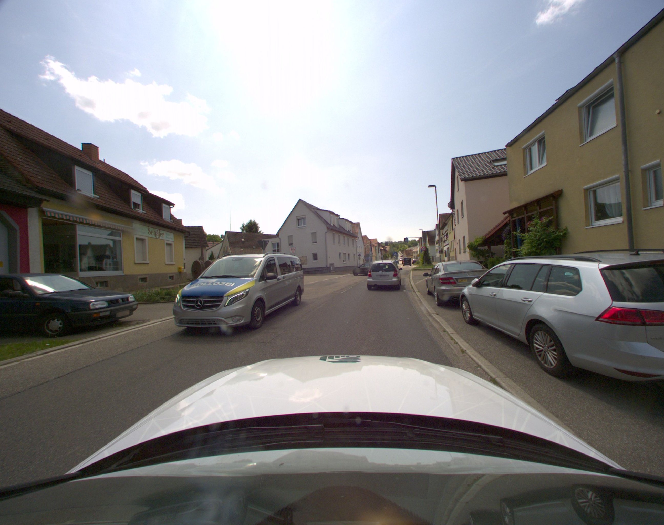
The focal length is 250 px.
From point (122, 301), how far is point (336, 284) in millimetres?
12524

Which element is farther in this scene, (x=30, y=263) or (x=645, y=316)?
(x=30, y=263)

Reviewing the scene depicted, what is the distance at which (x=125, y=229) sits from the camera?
15.2 m

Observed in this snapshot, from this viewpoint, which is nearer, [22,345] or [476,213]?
[22,345]

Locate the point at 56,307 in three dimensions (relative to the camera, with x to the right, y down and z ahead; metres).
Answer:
(-6.42, 1.05, 5.69)

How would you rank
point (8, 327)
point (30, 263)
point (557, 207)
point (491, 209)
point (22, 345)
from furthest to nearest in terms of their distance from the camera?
point (491, 209)
point (30, 263)
point (557, 207)
point (8, 327)
point (22, 345)

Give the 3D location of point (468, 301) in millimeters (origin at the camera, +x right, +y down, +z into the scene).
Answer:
(2913, 869, 5480)

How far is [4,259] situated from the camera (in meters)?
9.36

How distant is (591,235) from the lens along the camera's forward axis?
806 cm

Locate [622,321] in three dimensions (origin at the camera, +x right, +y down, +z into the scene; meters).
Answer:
(2.71, 0.56, 2.36)

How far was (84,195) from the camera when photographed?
12.5 metres

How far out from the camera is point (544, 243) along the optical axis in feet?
31.2

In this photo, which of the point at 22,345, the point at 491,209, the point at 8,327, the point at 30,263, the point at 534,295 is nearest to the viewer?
the point at 534,295

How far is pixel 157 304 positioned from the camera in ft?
32.9

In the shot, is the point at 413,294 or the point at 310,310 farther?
the point at 413,294

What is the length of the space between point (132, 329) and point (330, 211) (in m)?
33.6

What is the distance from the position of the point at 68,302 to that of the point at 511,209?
16.0 meters

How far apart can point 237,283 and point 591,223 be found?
11169 mm

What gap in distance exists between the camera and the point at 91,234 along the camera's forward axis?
42.4ft

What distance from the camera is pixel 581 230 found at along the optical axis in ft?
27.7

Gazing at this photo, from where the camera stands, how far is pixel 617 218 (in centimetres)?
734

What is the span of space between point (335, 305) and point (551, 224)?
901cm

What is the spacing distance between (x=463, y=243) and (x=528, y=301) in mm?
19373
